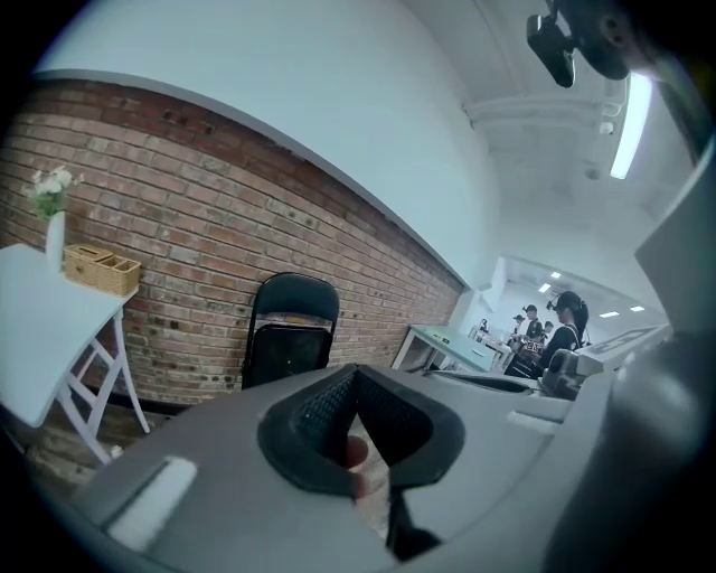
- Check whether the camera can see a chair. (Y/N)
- Y
